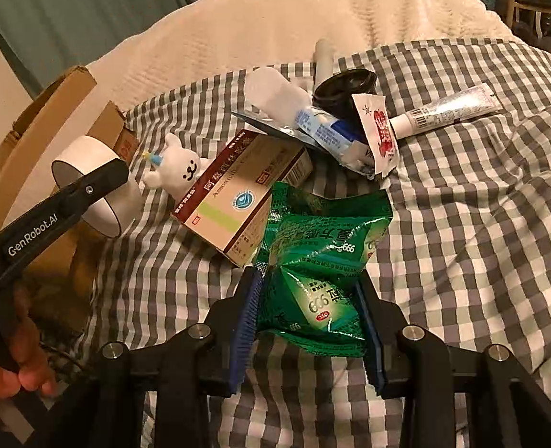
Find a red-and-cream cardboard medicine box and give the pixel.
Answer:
(244,195)

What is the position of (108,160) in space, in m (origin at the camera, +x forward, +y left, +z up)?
(0.172, 0.113, 0.040)

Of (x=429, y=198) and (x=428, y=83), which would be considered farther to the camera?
(x=428, y=83)

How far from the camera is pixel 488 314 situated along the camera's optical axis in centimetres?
12.6

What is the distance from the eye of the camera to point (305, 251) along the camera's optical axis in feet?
0.358

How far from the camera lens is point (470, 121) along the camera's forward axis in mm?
209

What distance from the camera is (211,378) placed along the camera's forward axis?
66mm

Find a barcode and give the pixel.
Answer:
[418, 117]

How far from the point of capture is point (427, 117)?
214 millimetres

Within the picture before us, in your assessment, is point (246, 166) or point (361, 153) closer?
point (361, 153)

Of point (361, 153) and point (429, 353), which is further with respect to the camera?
point (361, 153)

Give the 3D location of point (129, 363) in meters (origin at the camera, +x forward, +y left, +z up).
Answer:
(0.069, 0.041, -0.039)

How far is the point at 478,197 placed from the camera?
6.86 inches

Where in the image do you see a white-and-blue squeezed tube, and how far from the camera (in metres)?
(330, 133), 0.199 metres

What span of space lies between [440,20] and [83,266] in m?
0.529

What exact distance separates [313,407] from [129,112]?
17.95 inches

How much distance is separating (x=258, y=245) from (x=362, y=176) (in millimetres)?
100

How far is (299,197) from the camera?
0.131 metres

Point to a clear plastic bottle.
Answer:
(275, 92)

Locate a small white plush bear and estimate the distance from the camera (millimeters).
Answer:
[178,169], 238 millimeters

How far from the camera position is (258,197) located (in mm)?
210

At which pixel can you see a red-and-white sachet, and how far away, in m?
[378,133], 0.191 m

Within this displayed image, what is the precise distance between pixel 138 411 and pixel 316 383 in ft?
0.360
